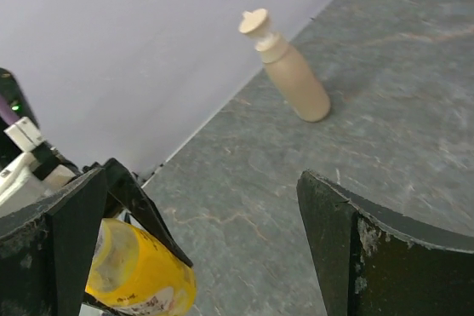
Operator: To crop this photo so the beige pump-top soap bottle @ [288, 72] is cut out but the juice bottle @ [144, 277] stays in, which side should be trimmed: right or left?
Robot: Right
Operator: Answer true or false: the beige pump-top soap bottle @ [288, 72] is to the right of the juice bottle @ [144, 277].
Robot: True
